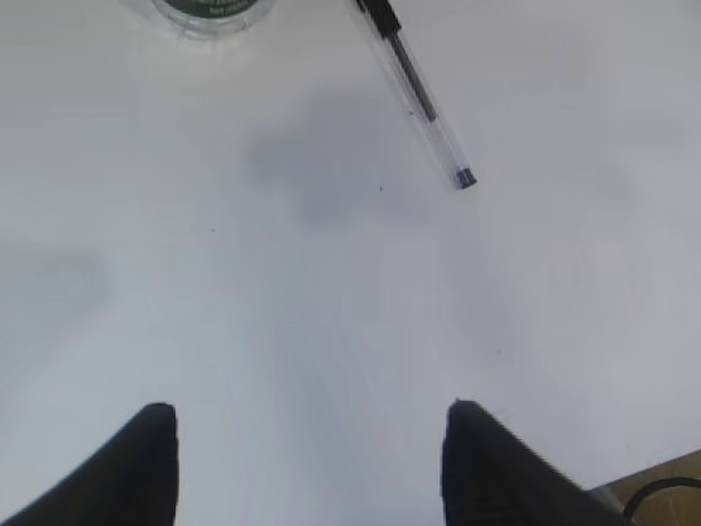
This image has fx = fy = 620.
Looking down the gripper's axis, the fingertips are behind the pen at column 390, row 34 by 22.5 centimetres.
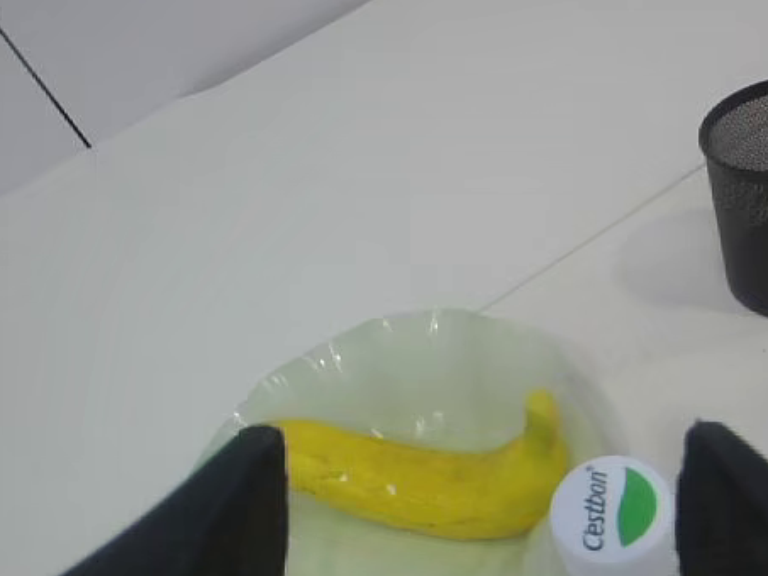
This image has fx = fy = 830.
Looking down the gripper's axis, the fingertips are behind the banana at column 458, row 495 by 23.0 centimetres.
